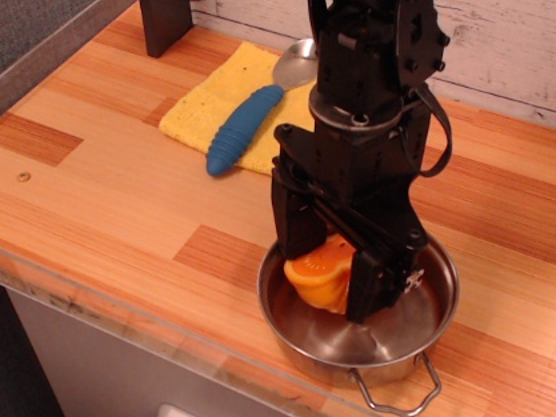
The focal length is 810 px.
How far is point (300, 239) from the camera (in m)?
0.422
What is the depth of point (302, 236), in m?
0.421
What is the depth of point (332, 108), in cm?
33.4
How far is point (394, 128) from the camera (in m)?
0.346
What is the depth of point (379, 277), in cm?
35.9
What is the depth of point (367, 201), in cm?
36.0
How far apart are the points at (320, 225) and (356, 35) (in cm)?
13.8
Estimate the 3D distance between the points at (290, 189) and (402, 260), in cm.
7.1
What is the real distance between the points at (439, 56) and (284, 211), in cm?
11.3
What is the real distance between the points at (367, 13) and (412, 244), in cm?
9.7
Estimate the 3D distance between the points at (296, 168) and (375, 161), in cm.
5.5
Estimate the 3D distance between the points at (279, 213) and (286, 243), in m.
0.018
